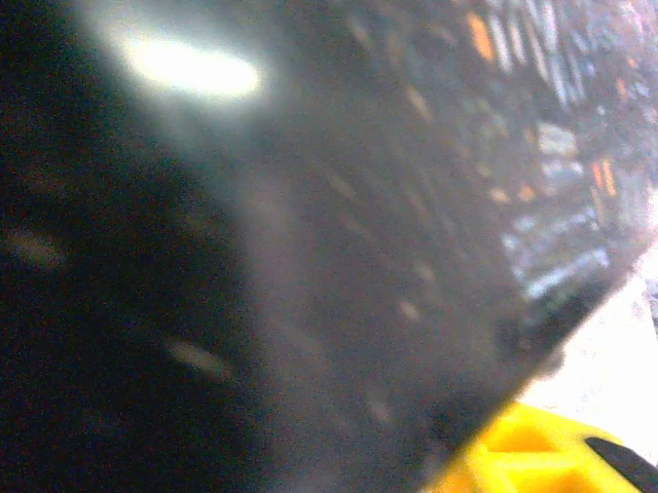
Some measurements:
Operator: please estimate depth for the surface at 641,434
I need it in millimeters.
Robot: approx. 344 millimeters
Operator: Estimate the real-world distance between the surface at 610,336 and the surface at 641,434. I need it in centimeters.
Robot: approx. 10.1 centimeters
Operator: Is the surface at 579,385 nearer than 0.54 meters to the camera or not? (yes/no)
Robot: yes
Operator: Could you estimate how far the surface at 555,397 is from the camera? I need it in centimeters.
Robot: approx. 23.7 centimeters
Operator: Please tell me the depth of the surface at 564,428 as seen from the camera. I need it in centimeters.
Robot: approx. 6.6 centimeters
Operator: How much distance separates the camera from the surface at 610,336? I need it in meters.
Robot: approx. 0.323 meters
